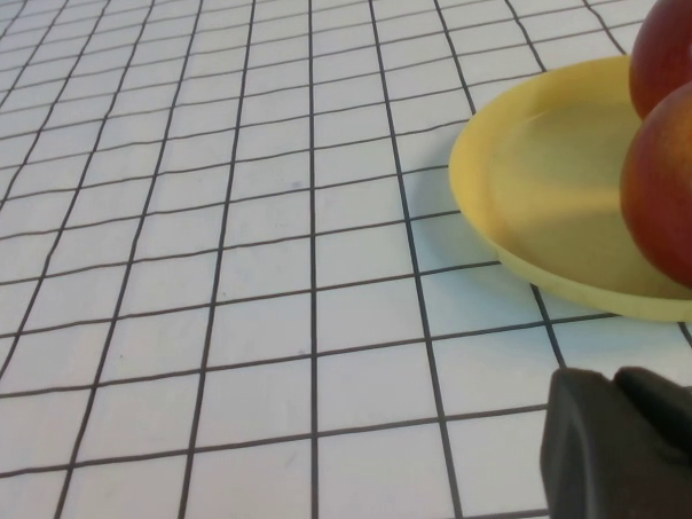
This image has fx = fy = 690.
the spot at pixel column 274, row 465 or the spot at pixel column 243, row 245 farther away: spot at pixel column 243, row 245
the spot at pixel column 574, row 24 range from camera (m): 0.460
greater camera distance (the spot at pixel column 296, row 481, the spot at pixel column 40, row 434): spot at pixel column 40, row 434
